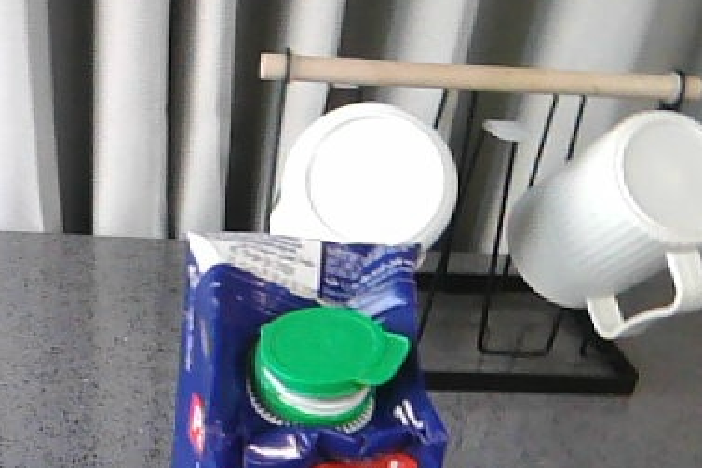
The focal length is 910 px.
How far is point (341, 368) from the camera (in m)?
0.207
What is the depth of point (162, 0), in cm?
59.8
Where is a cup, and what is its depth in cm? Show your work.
Position in the image: (650, 194)
Edges: (581, 155), (694, 308)
Size in pixels = sqrt((694 - 581)**2 + (308 - 155)**2) = 190 px
True size ~ 9.6 cm
Distance from the camera = focal length * true size / size in pixels = 910 * 9.6 / 190 = 46.0 cm
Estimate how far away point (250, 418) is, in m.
0.209
